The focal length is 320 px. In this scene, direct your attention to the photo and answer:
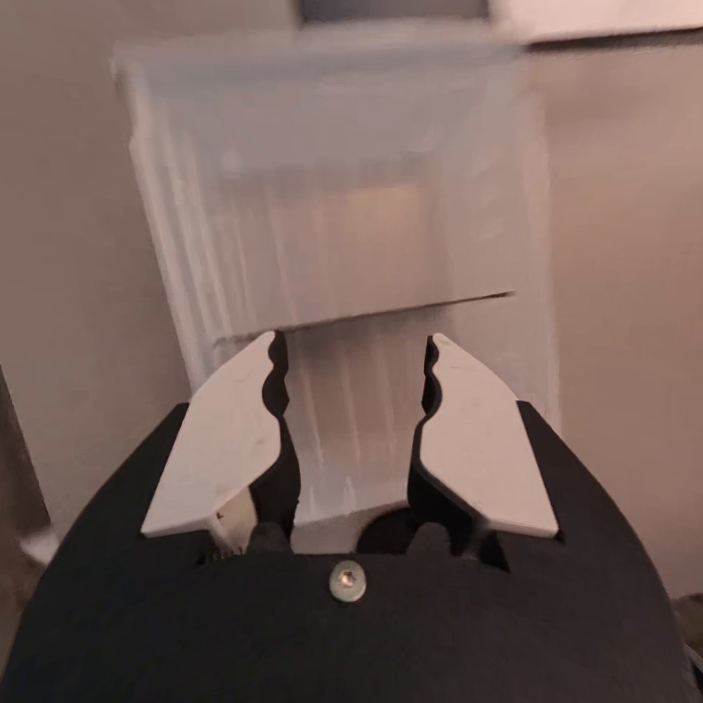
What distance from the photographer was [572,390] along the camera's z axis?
12.39 inches

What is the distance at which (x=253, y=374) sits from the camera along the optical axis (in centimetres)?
10.2

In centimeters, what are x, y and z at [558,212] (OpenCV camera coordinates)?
(19.0, -12.6, 29.3)

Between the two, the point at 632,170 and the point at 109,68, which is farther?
the point at 632,170

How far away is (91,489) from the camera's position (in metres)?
0.270

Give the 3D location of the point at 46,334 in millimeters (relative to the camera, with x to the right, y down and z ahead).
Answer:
(-235, -12, 253)

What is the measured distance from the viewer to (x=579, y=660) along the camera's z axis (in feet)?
0.134

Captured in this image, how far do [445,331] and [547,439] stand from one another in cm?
22.2

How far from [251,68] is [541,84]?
0.828 feet

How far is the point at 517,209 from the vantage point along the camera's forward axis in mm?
206

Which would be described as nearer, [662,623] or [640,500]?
[662,623]

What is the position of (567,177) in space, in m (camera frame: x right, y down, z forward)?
(0.195, -0.157, 0.290)

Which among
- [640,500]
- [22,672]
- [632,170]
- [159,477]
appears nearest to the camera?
[22,672]

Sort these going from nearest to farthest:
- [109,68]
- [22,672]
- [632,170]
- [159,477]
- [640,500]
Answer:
1. [22,672]
2. [159,477]
3. [109,68]
4. [632,170]
5. [640,500]

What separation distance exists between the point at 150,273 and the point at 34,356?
10.9 centimetres

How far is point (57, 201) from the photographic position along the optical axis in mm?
245

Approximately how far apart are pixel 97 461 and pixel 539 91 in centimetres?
48.7

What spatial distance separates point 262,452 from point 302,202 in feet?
0.786

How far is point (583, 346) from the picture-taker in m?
0.311

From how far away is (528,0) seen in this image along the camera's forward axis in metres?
0.265

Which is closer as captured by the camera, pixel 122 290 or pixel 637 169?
pixel 122 290

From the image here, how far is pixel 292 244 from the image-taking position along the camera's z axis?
268 millimetres

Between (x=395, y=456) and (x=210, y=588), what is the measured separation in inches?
10.53
